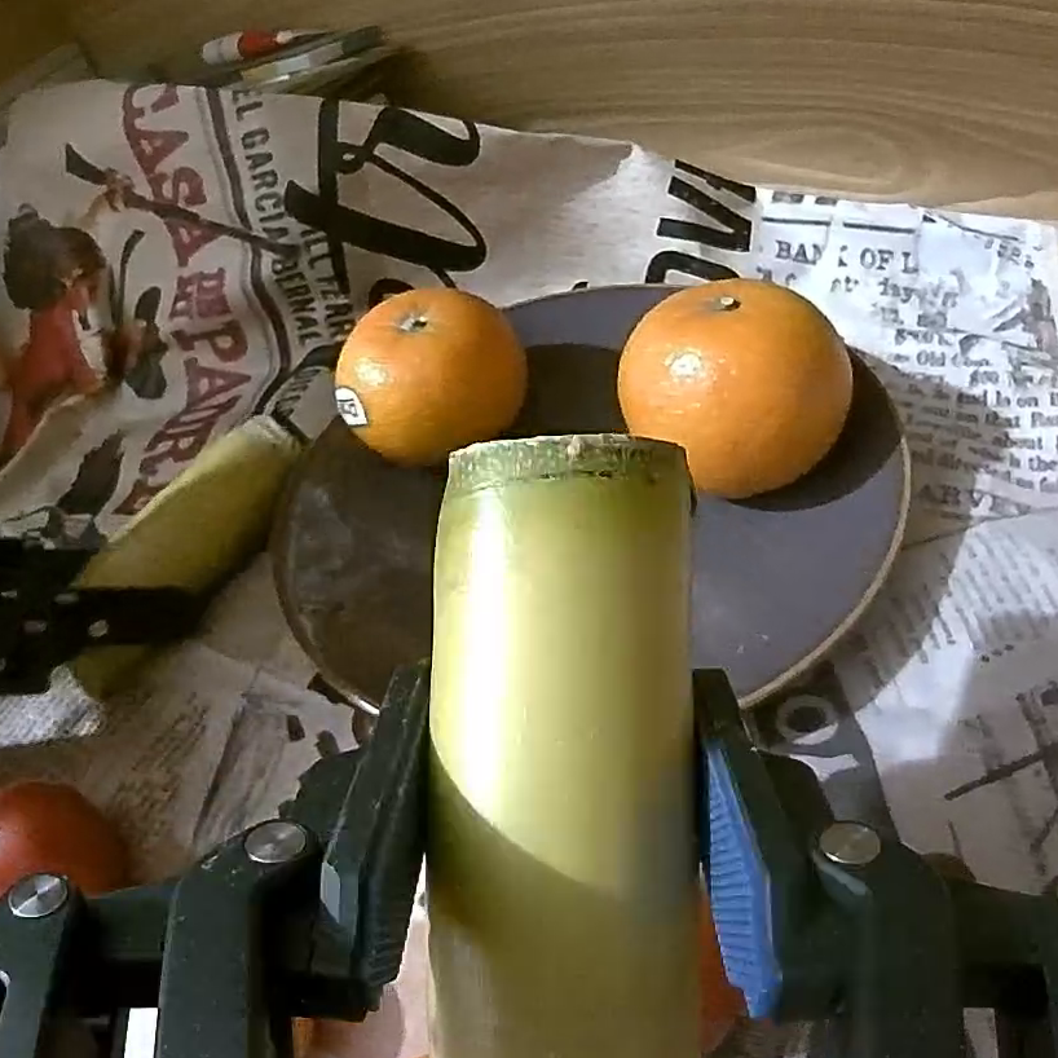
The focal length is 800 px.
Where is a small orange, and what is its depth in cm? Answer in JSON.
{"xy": [737, 374], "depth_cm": 20.4}
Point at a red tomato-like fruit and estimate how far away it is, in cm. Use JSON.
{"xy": [26, 829], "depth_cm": 15.9}
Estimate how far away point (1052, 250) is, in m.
0.268
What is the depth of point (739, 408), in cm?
20.4
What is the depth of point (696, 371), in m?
0.209
